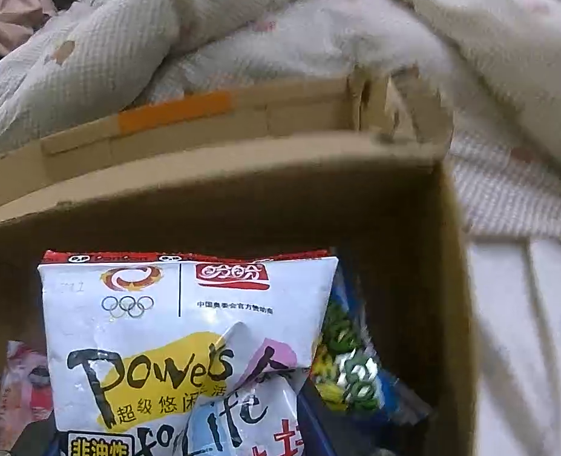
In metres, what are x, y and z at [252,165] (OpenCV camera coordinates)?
(-0.010, -0.023, 0.135)

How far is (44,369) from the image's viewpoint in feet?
0.521

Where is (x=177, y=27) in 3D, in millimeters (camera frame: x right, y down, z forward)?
(-93, -214, 341)

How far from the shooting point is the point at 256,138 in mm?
301

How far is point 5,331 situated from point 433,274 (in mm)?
273

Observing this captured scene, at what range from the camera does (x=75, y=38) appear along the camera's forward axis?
308mm

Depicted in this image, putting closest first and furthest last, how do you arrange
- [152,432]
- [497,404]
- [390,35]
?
[152,432]
[497,404]
[390,35]

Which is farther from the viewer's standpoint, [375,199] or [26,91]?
[26,91]

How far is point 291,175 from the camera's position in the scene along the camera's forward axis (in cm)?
14.2

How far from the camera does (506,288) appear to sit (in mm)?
235

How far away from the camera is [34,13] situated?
0.711m

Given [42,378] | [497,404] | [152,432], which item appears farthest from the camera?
[497,404]

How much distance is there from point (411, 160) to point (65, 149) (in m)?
0.296

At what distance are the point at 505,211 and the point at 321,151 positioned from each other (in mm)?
213

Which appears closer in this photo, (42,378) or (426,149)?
(426,149)

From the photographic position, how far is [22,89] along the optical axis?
0.316 meters

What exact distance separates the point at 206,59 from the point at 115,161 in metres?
0.166

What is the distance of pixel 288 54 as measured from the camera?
0.367 metres

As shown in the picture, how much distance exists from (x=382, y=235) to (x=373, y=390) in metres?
0.096

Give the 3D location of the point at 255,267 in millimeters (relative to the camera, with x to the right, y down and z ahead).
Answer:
(-7, 11, 102)

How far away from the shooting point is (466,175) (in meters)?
0.295

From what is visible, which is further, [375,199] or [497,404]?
[497,404]

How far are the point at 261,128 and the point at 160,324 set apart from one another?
23.8 cm
